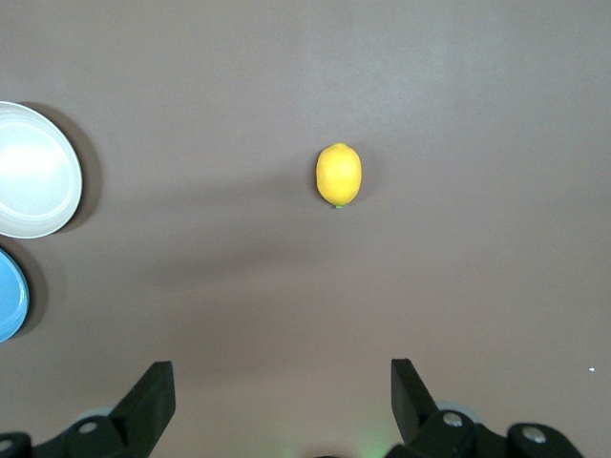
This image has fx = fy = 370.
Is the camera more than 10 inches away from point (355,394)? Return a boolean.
True
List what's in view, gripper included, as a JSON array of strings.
["white plate", "blue round dish", "yellow lemon", "black gripper fingers"]
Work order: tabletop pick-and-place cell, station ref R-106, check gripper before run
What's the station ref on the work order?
R-106
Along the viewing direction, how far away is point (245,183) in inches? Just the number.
21.5
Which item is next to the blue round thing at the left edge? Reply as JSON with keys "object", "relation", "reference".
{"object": "white plate", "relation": "next to", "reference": "blue round dish"}
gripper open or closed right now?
Open
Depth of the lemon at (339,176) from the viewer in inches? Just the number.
19.1
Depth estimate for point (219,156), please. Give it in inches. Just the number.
21.2
